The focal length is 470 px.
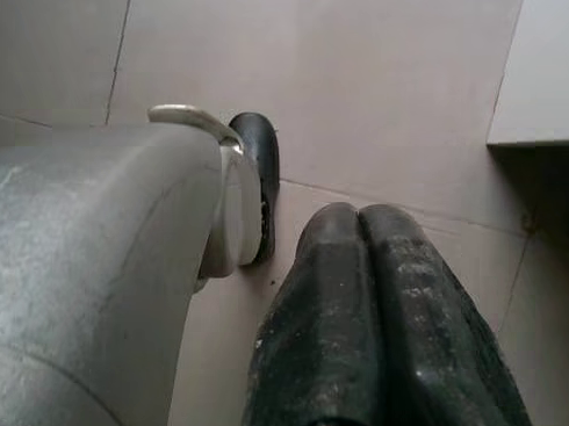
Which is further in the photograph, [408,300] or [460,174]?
[460,174]

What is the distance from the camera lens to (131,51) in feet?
2.121

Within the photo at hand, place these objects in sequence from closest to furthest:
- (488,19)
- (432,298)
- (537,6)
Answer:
(432,298)
(537,6)
(488,19)

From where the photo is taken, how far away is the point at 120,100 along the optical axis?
66.1 cm

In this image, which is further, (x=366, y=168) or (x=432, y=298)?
(x=366, y=168)

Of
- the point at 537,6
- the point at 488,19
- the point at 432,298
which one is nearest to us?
the point at 432,298

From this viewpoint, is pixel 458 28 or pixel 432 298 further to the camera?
pixel 458 28

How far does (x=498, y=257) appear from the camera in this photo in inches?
25.60

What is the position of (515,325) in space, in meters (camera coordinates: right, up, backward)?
(0.338, -0.165, -0.670)

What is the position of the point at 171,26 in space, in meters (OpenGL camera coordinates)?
(-0.152, 0.253, -0.634)

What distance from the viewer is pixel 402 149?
632mm

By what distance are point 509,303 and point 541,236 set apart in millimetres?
108

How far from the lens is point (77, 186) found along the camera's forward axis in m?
0.125

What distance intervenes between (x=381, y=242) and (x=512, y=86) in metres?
0.542

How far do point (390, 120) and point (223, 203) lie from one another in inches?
16.56

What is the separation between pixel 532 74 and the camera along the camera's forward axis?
49.3cm

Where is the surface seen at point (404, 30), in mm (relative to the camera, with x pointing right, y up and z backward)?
(160, 242, -604)

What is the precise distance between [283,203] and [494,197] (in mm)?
292

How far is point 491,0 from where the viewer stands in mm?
585

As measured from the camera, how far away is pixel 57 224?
111 mm

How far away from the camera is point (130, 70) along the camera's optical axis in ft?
2.137

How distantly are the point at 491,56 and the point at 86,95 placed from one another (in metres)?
0.555
